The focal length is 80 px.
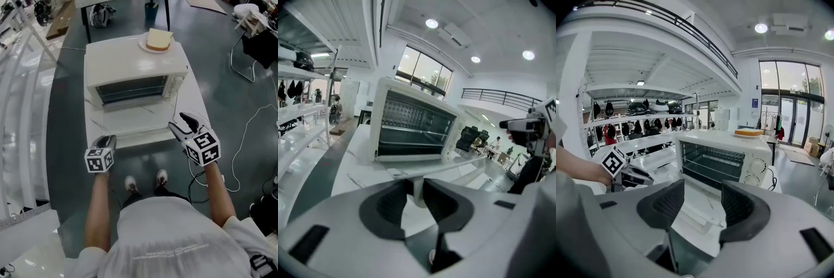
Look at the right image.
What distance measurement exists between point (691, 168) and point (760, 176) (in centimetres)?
33.2

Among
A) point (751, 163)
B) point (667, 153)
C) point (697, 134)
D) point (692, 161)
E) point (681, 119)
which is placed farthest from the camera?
point (681, 119)

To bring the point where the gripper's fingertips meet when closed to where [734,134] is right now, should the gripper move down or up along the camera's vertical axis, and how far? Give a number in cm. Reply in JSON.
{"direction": "up", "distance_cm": 7.8}

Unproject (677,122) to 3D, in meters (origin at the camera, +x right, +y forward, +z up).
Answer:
(-0.457, 2.086, 0.412)

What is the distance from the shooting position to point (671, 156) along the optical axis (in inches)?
61.49

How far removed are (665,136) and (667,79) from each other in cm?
237.3

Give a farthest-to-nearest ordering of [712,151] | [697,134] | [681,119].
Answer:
[681,119], [712,151], [697,134]

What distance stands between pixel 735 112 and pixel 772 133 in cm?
210.3

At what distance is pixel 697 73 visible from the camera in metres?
2.281

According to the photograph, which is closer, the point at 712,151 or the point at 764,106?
the point at 712,151

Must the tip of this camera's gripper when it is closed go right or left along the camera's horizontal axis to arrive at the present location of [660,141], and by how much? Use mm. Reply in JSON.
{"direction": "left", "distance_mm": 562}

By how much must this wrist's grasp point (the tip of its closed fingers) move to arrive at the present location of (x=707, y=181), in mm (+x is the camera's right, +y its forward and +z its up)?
(55, 281, -161)

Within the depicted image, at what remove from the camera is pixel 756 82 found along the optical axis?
2.892m

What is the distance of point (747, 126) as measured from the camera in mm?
3632

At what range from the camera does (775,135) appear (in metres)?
2.858

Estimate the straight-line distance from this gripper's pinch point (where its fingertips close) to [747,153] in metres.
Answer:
0.185

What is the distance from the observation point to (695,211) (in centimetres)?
26.6

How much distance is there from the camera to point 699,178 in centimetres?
41.1

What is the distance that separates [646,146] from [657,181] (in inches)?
32.78

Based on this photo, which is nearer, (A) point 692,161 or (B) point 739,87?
(A) point 692,161

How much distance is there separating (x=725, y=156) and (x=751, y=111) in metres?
4.137

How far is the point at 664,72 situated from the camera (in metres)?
2.061

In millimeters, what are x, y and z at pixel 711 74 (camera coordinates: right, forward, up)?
(408, 1909, 1817)

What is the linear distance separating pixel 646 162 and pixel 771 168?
172.6 cm

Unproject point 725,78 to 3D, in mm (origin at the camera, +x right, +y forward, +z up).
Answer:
(997, 2249, 2037)

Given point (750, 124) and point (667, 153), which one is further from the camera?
point (750, 124)

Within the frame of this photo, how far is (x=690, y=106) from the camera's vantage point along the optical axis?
5789 mm
